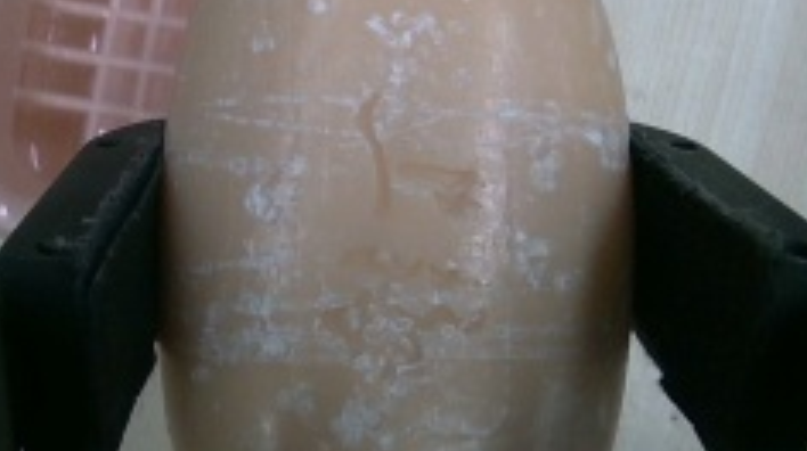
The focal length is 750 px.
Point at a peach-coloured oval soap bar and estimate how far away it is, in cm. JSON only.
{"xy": [394, 339], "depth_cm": 7.2}
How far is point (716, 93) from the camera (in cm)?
16.5
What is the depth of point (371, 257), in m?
0.073
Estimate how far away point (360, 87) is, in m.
0.075
